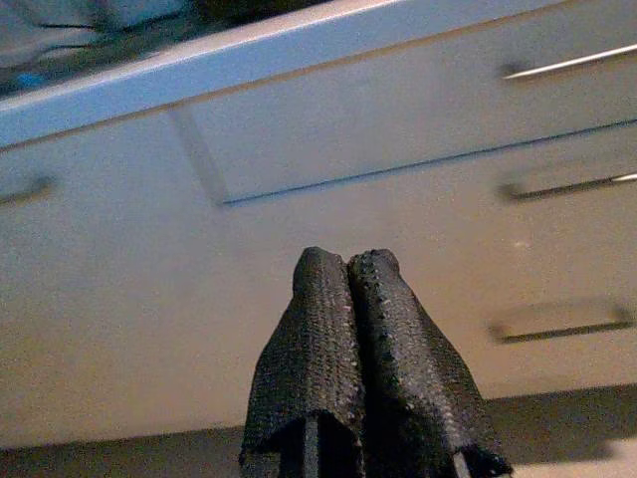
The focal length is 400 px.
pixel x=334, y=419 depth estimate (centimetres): 6
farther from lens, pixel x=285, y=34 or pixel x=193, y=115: pixel x=193, y=115
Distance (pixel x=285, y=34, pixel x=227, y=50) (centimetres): 6
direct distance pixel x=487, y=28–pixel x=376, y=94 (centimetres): 11
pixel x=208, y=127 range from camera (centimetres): 44
